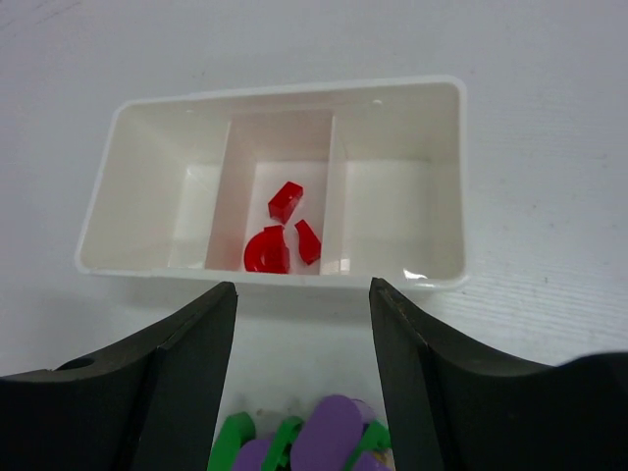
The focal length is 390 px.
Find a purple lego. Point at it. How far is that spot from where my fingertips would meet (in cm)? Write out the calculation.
Where the fingertips would meet: pixel (302, 288), depth ≈ 14.9 cm
Purple lego: pixel (328, 439), depth ≈ 25.4 cm
Forward = object depth - fingertip depth = 25.4 - 14.9 = 10.5 cm
Right of the fingertips ≈ 1.3 cm
Down from the fingertips ≈ 11.3 cm
Distance = sqrt(forward^2 + right^2 + down^2) = sqrt(10.5^2 + 1.3^2 + 11.3^2) = 15.5 cm
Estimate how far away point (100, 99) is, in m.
0.45
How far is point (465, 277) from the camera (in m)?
0.21
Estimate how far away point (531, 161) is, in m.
0.32
